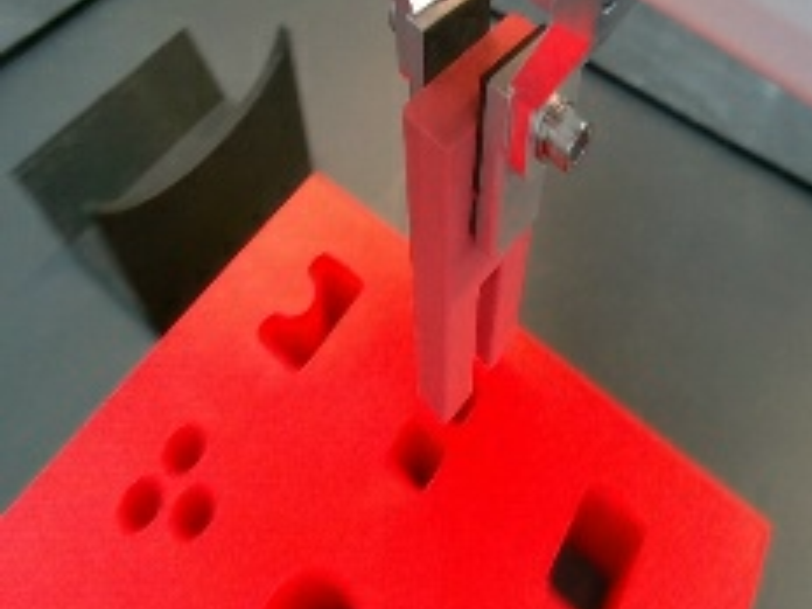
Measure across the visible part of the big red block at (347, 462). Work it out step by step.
Real size ≈ 23.8 cm
Edge pixels: (57, 462), (687, 462)
Size in the image = 687 − 57 = 630 px
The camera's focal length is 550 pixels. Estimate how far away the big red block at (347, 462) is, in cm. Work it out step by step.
Depth = focal length × real size ÷ size in the image = 550 × 23.8 ÷ 630 = 20.8 cm
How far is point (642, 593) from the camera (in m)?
0.186
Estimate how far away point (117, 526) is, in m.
0.194
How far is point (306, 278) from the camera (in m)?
0.243
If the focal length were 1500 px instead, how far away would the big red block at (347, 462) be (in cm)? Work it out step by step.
Depth = focal length × real size ÷ size in the image = 1500 × 23.8 ÷ 630 = 56.7 cm
